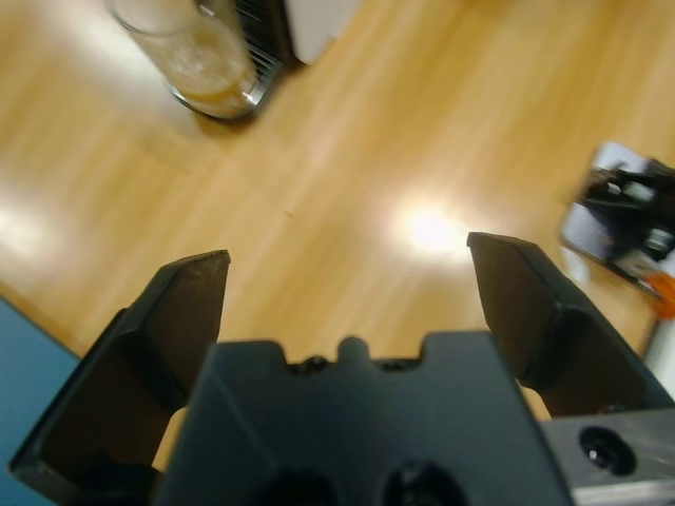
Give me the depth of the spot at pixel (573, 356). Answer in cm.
7.5 cm.

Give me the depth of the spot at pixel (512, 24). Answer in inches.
12.2 in.

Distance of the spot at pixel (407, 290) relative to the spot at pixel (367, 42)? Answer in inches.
9.6 in.

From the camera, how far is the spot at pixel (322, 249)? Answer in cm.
28.0 cm.

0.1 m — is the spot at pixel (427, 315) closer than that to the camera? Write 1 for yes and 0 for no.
0

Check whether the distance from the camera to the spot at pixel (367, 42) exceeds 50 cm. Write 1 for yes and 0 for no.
0

